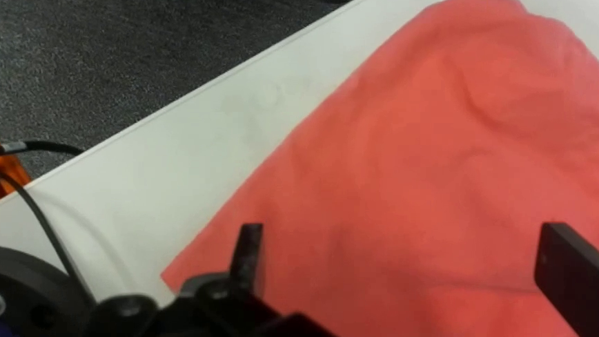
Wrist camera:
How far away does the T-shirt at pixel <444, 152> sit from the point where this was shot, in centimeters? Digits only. 25.6
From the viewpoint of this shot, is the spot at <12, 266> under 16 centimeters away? Nope
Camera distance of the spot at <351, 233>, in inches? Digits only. 10.5
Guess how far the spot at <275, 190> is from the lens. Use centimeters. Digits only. 26.8
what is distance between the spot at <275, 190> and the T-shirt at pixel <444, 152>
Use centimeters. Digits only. 8.9
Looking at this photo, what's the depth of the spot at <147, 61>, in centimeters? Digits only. 99.6
